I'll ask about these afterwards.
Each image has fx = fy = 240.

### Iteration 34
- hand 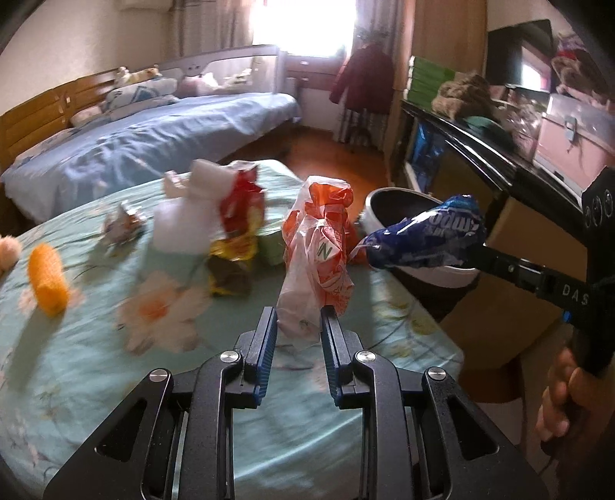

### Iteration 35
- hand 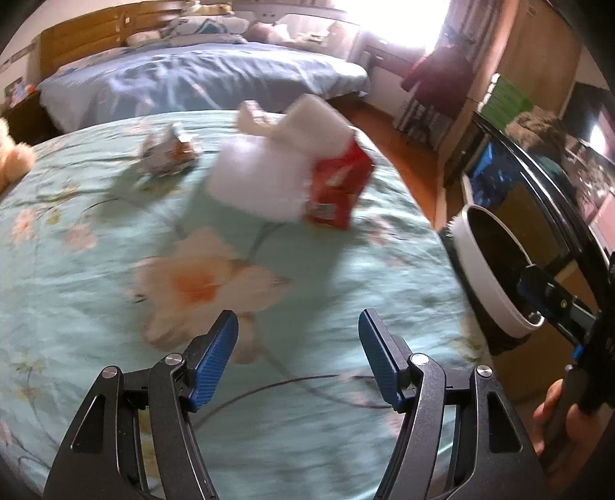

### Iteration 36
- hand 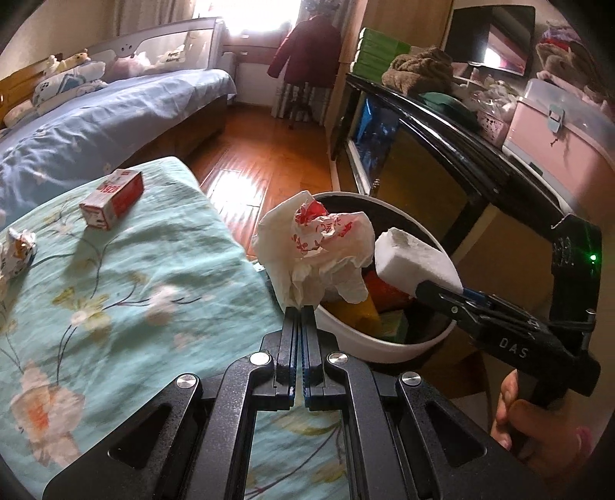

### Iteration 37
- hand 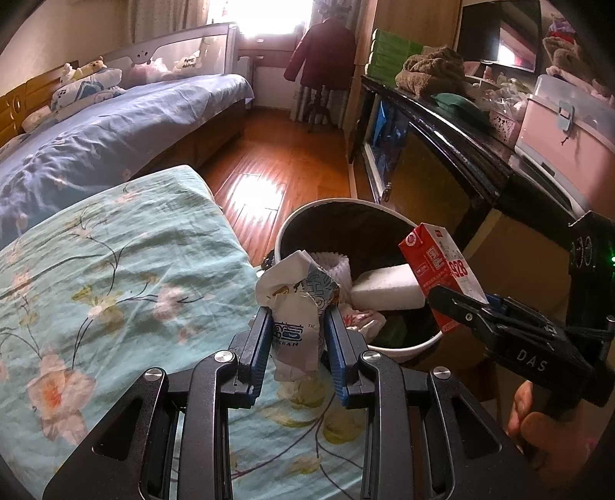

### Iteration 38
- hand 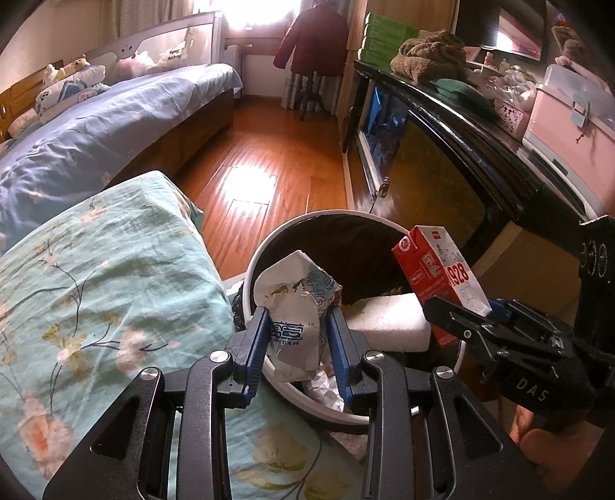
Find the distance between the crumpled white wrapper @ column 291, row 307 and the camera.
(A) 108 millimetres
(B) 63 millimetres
A
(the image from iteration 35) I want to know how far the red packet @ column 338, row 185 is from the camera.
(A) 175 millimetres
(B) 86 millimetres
A
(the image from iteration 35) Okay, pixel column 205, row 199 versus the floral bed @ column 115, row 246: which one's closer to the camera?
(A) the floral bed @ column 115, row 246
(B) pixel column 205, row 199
A
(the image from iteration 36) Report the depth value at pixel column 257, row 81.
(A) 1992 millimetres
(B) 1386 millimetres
A
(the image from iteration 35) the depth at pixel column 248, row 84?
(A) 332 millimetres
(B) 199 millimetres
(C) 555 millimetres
C
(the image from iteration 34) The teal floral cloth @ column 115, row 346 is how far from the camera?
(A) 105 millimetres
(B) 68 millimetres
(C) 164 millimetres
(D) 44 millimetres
C
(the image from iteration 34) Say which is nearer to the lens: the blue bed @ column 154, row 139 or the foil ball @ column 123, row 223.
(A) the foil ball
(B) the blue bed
A
